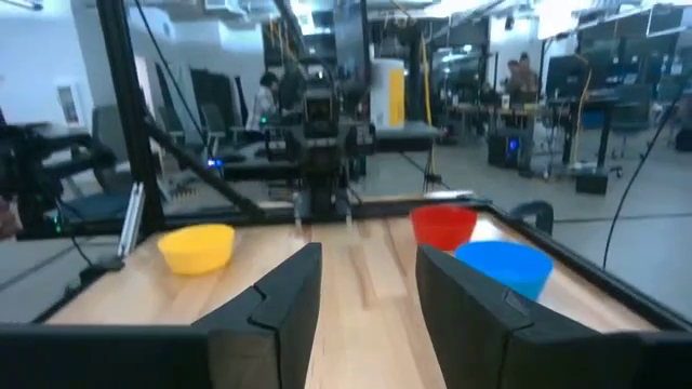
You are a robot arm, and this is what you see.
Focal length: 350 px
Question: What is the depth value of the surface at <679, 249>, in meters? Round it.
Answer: 2.35 meters

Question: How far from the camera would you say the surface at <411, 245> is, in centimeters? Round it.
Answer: 61 centimeters

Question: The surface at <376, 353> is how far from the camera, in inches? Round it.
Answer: 14 inches

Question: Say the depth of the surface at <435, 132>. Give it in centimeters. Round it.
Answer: 113 centimeters

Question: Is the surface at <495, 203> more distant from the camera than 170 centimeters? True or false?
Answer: false

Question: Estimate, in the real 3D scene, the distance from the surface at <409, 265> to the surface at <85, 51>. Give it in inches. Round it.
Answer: 163 inches

